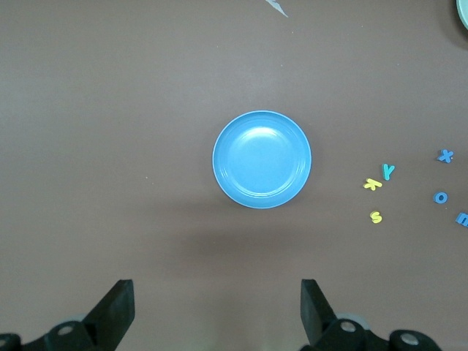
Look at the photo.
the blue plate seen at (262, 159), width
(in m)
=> 0.199 meters
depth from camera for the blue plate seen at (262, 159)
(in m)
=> 0.585 meters
